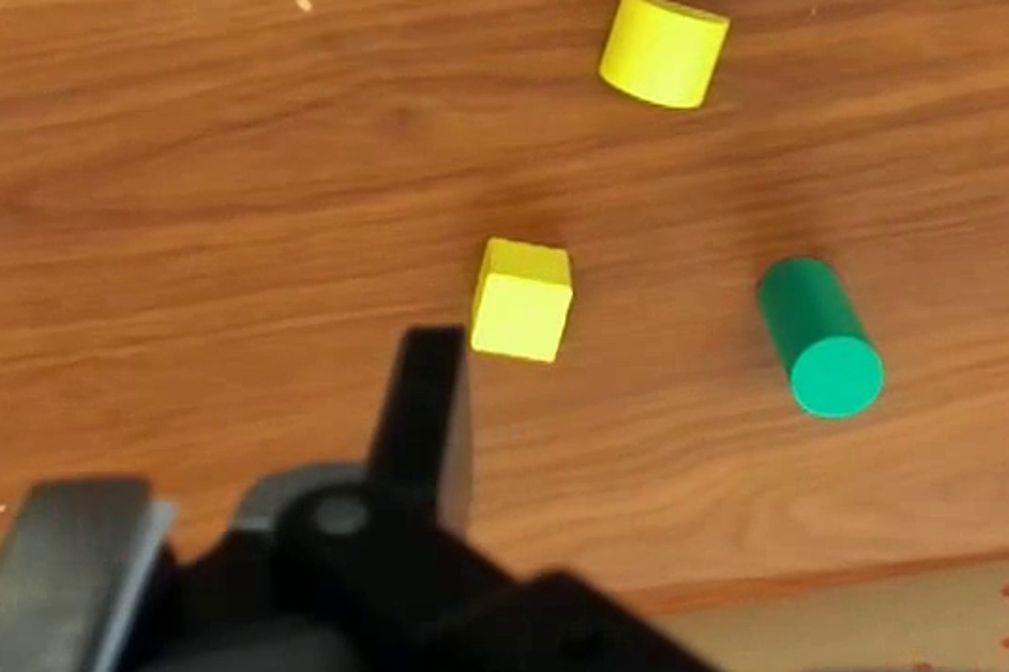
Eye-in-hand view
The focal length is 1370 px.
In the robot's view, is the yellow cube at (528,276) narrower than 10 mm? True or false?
False.
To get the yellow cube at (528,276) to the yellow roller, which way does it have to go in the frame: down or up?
Up.
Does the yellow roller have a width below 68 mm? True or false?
True.
